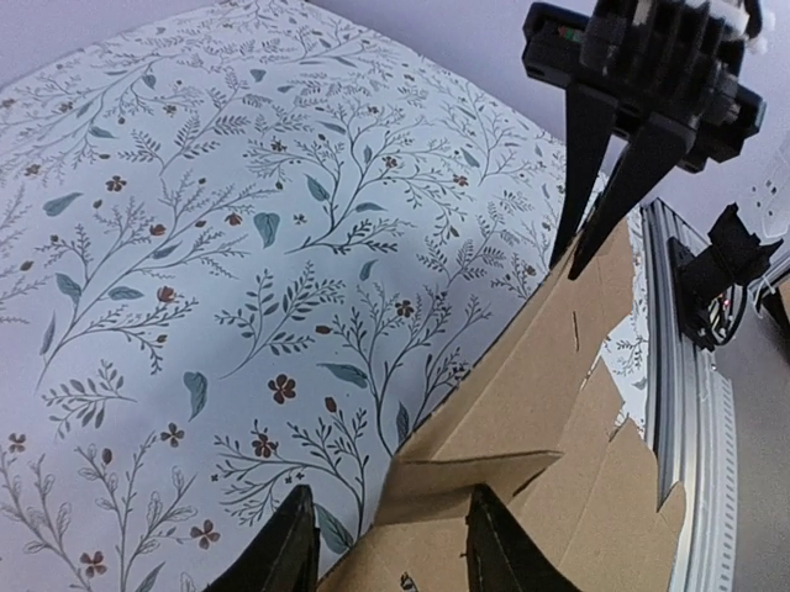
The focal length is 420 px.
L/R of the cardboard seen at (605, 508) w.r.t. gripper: right
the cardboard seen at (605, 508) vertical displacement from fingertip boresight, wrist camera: 6.3 inches down
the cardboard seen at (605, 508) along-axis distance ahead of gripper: 3.8 inches
